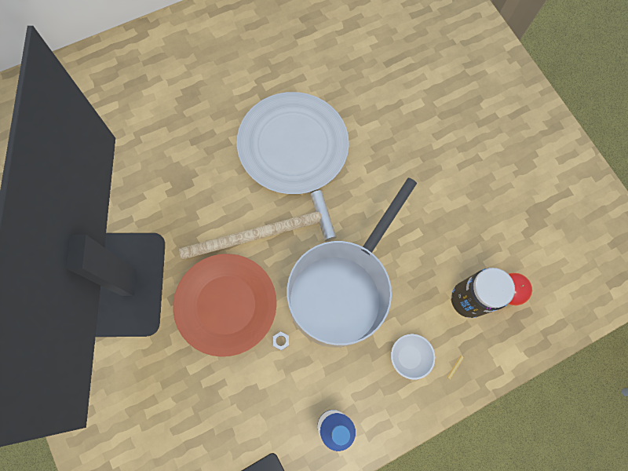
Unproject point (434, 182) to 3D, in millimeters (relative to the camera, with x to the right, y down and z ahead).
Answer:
(275, -121, 1161)

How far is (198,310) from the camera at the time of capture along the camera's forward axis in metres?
1.058

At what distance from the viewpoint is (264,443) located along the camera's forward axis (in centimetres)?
99.6

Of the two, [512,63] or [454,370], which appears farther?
[512,63]

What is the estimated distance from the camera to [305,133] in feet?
3.868

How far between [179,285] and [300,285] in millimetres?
251

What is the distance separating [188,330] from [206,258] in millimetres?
153

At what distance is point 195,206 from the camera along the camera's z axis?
1.124m

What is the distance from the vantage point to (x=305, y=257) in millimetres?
1010

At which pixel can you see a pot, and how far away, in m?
(343,286), 1.084 m

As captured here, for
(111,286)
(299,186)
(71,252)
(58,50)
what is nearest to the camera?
(71,252)

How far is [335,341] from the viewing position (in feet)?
3.449

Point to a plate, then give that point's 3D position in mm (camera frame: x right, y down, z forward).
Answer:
[293,143], at (-48, -212, 1171)

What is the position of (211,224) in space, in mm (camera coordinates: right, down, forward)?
(-224, -25, 1115)

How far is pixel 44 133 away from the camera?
2.397 feet

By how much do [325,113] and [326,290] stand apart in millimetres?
414

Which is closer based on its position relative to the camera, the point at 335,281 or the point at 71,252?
the point at 71,252

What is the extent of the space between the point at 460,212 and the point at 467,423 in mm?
1063

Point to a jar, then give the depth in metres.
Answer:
(483, 293), 0.940 metres

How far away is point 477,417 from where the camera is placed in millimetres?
1875

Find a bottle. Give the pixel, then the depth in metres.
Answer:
(336, 430), 0.837 metres
